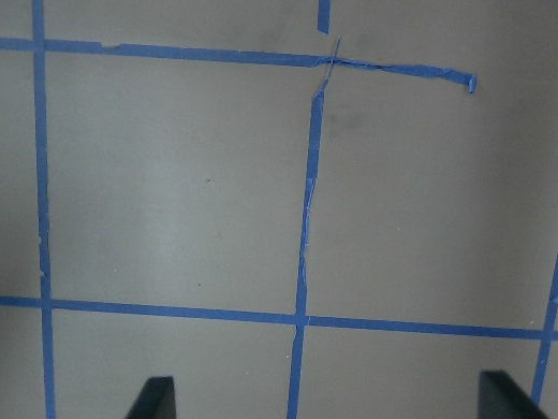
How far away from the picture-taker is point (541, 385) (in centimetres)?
49.3

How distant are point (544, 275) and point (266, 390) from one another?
0.291 m

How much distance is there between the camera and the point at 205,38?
43.1 centimetres

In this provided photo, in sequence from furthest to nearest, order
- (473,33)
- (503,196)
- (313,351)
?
(313,351)
(503,196)
(473,33)

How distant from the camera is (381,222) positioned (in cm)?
46.2

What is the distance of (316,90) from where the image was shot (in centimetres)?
43.8

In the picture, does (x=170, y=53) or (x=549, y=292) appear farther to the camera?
(x=549, y=292)

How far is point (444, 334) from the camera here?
0.485 metres

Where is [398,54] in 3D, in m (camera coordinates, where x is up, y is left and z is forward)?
(0.134, -0.104, 0.429)

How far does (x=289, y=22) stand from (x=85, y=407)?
42.6 cm

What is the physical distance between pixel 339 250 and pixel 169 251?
16.1cm

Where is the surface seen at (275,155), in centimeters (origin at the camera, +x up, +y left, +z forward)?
(4.9, 0.3, 45.2)

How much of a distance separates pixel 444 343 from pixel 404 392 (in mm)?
65

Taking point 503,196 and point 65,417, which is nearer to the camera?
point 503,196

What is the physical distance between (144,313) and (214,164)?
16.2cm

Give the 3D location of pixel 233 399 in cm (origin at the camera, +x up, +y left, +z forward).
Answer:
(-19.1, 4.6, 50.6)

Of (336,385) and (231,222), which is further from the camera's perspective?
(336,385)

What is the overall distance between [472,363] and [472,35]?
0.309 meters

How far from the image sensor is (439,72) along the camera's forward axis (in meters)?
0.431

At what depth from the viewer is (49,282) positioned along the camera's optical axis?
484mm

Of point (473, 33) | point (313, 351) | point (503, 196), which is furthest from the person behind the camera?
point (313, 351)

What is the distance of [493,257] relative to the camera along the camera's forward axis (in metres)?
0.466

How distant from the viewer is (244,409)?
1.666ft
